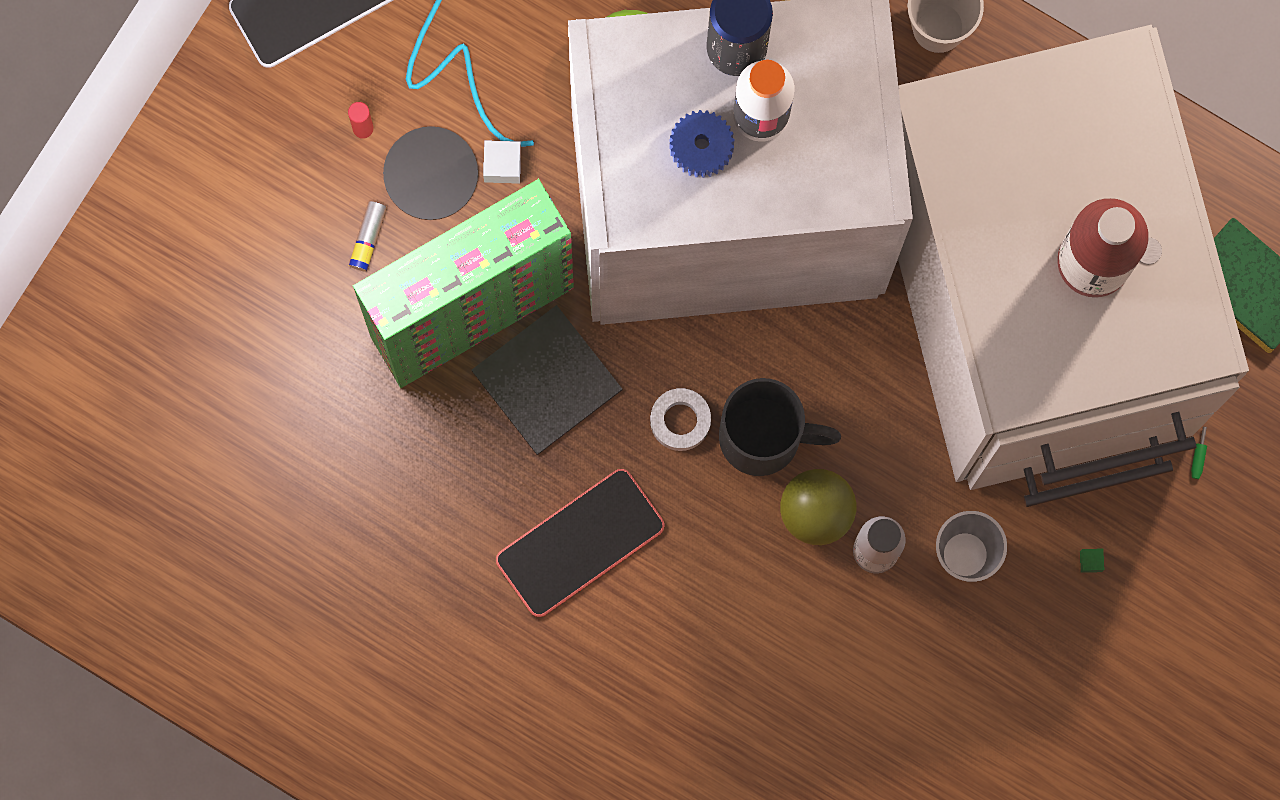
Query: What is the depth value of the phone at (580, 542)? (in meters) Return JSON.
Result: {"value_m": 4.07}
Query: Please report the distance between the lens and the mug at (767, 427). (in meters) Return JSON.
Result: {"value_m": 4.10}
Query: camera to the spot at pixel (1179, 78) distance pls
(in meters) Return JSON.
Result: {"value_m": 4.82}
Query: Give the depth of the can at (738, 33) relative to the camera. (in meters) Return JSON.
Result: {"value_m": 3.62}
Query: The gear at (695, 155) — depth? (in meters) Return JSON.
Result: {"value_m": 3.72}
Query: Distance from camera: which is greater, the spot at pixel (1268, 741) or the spot at pixel (124, 3)? Return JSON.
Result: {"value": "spot at pixel (124, 3)"}
Query: From where this photo was taken, how far away is the spot at pixel (787, 171)? (in meters) Return JSON.
Result: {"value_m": 3.74}
